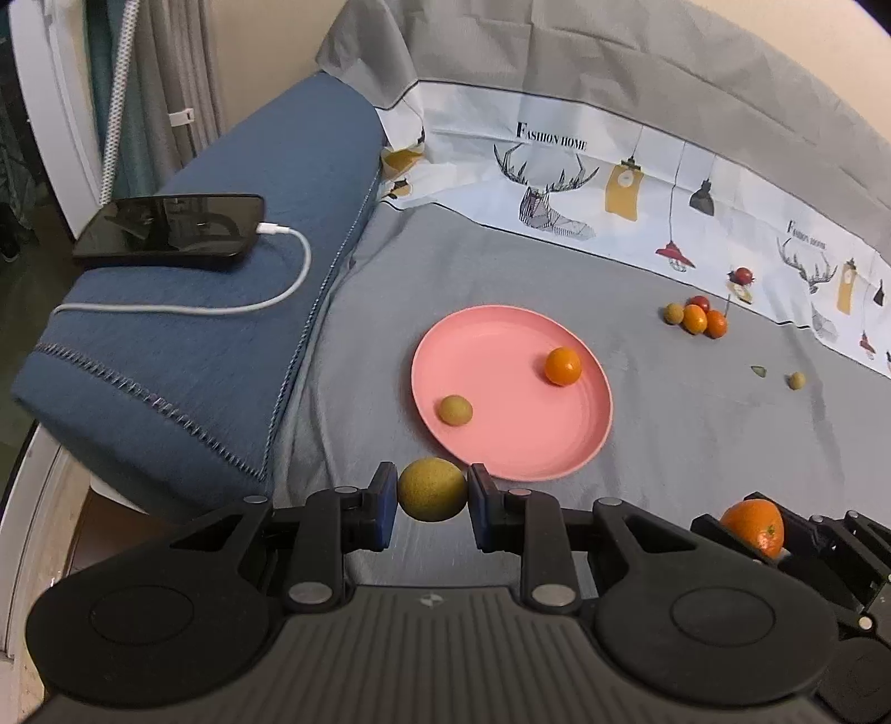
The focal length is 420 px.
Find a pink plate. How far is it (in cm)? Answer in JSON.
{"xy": [504, 449], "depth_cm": 36.7}
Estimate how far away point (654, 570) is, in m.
0.062
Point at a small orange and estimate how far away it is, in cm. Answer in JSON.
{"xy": [563, 366], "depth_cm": 39.8}
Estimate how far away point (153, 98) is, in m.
0.506
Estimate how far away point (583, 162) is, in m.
0.605
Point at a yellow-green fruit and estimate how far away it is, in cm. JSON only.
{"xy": [432, 489], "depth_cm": 12.7}
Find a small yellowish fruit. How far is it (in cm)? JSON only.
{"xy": [455, 411], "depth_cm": 36.5}
